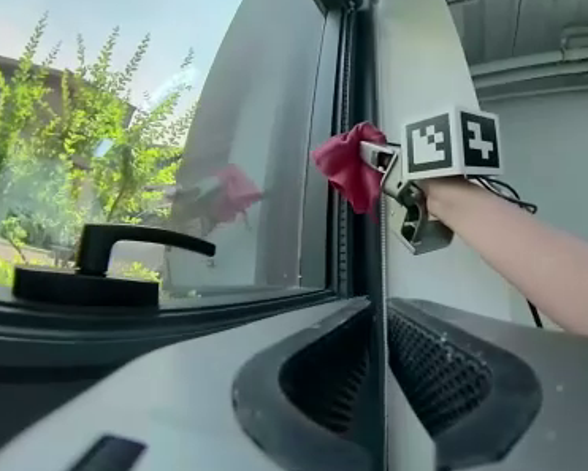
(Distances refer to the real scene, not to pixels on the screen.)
The vector from pixel (x=332, y=221) to pixel (x=381, y=224) has a length of 9.4 centimeters.
Pixel (x=332, y=221) appears at a camera distance of 42.6 centimeters.
Along the camera's viewing axis, pixel (x=297, y=200) is 47.6 centimeters out.
Of pixel (x=382, y=48) and pixel (x=526, y=111), the one sitting further away is pixel (x=526, y=111).
Looking through the camera, pixel (x=381, y=224) is about 42.8 centimeters away.
